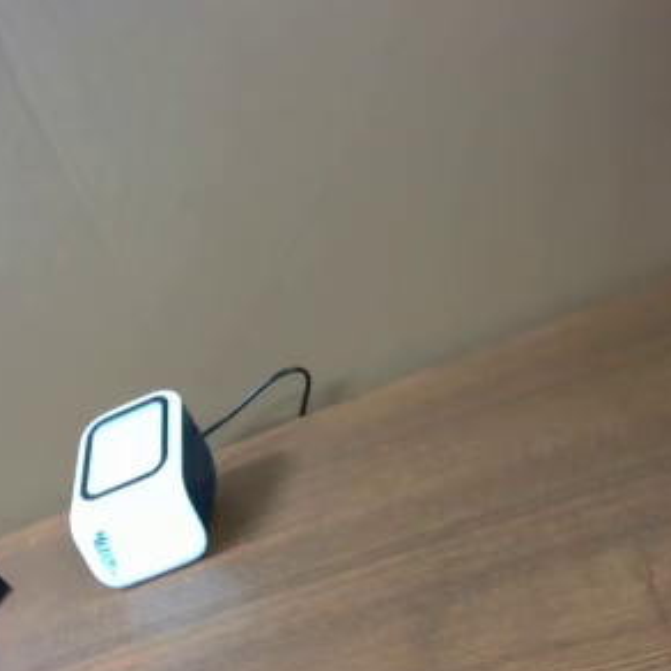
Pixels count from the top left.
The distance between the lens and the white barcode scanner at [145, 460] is 52.2 cm.
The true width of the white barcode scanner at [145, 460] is 10.9 cm.
